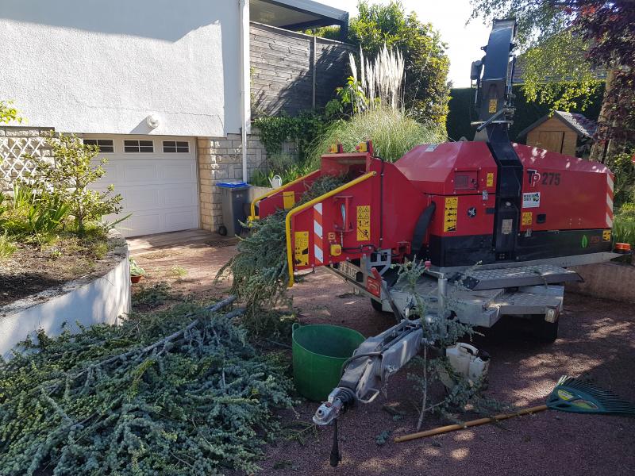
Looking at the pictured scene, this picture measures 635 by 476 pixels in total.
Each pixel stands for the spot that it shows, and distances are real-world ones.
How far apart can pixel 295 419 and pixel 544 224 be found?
329cm

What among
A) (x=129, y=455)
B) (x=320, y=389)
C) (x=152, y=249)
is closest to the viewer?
(x=129, y=455)

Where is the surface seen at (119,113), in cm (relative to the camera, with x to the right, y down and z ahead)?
(-373, -236, 898)

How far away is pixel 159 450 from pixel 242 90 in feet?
29.2

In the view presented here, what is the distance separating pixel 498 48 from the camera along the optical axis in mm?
4898

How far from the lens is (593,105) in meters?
13.4

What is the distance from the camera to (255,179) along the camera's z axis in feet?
35.6

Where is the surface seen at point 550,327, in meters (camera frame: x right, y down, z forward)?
(2.41, 0.92, 4.93)

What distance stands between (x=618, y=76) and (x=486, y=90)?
321cm

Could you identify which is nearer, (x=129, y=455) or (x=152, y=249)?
(x=129, y=455)

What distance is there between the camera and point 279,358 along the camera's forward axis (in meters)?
4.13

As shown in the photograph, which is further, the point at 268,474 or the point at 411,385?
the point at 411,385

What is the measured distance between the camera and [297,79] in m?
11.9

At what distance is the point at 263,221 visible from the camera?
481cm

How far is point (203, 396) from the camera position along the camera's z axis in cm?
329

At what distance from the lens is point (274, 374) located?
3.82m

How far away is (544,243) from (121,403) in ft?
14.1

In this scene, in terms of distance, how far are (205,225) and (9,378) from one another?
7.85 m

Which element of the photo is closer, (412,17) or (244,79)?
(244,79)

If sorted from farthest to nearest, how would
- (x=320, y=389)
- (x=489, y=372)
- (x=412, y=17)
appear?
(x=412, y=17) → (x=489, y=372) → (x=320, y=389)

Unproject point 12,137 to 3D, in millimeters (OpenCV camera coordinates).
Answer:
(-4990, -1642, 7789)

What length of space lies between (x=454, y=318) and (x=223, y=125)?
8010 mm

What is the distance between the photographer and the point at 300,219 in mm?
3994
